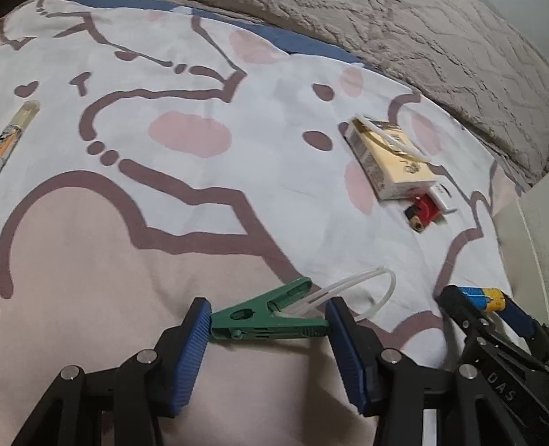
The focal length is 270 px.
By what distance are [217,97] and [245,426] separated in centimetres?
22.6

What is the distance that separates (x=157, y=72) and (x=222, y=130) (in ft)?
0.317

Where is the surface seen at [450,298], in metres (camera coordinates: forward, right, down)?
(0.154, 0.122, 0.050)

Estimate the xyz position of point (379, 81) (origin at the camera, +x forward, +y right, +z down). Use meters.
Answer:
(0.268, 0.122, -0.165)

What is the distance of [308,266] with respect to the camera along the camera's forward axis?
14.6 cm

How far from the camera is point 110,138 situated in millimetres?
151

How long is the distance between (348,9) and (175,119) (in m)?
0.440

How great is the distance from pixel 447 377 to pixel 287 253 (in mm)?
102

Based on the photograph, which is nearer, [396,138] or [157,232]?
[157,232]

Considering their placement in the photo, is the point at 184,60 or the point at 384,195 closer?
the point at 384,195

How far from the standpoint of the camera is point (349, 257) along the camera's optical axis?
0.509 feet

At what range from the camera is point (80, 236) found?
0.371ft

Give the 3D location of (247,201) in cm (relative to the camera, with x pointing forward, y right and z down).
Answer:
(15.9, -1.6, -1.3)

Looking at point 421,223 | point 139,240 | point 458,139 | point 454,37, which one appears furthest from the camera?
point 454,37

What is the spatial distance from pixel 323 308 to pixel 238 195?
0.263 feet

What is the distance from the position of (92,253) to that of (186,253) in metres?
0.049

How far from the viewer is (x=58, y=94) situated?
6.08 inches

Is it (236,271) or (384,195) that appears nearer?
(236,271)

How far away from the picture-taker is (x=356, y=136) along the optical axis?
8.52 inches

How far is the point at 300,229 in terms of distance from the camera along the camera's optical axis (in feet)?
0.518

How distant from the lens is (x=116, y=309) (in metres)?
0.103

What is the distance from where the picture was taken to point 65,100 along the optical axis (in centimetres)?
15.4

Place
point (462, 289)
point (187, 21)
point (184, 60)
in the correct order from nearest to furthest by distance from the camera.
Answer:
point (462, 289) < point (184, 60) < point (187, 21)
